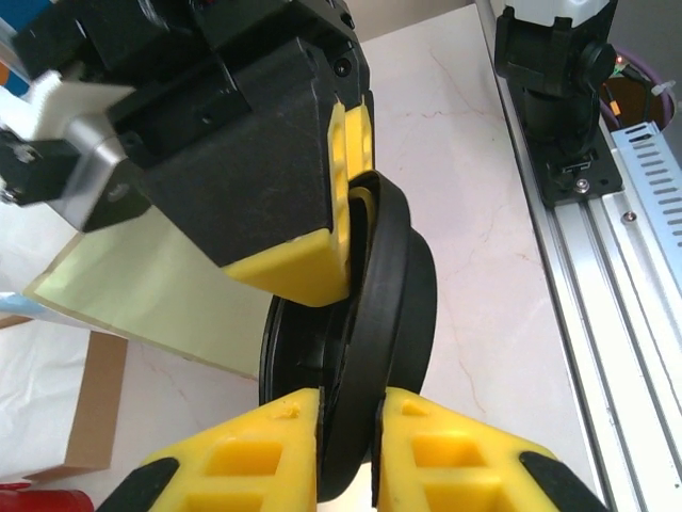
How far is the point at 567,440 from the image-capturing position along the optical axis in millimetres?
321

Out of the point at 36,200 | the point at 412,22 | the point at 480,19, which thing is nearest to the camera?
the point at 36,200

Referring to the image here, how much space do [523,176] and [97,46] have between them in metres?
0.429

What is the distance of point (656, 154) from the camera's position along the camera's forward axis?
399 mm

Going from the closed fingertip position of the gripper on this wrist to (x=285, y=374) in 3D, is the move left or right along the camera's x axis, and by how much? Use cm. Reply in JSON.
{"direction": "left", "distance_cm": 2.3}

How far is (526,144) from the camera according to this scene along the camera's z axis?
447 mm

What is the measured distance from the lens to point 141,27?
0.286 feet

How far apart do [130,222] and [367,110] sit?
0.161 m

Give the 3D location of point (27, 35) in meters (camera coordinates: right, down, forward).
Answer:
(-0.072, -0.050, 0.095)

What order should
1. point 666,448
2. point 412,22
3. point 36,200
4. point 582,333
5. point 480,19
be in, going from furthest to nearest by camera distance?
1. point 412,22
2. point 480,19
3. point 582,333
4. point 666,448
5. point 36,200

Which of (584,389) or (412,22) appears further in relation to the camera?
(412,22)

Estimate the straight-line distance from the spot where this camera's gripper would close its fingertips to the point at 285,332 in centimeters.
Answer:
7.5

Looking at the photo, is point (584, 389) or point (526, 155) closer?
point (584, 389)

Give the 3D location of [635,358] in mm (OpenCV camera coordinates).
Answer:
(233, 82, 329)

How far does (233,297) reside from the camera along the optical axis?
0.326m

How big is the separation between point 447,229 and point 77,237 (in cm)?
33.6

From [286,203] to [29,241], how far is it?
219 millimetres

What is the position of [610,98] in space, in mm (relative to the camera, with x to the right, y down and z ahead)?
(284, -166, 439)

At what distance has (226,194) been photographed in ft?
0.361

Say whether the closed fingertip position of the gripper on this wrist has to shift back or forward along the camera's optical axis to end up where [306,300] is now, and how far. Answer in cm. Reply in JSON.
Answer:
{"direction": "forward", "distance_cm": 3.9}

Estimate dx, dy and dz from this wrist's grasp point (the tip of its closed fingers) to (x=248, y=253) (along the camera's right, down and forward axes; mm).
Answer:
(-27, -35, 20)

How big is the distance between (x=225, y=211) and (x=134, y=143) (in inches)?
1.30

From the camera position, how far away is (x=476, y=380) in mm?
365

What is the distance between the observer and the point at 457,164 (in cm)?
47.6

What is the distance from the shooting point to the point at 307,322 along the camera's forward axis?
0.532 feet

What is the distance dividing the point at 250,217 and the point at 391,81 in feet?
1.746

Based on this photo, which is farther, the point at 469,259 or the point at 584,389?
the point at 469,259
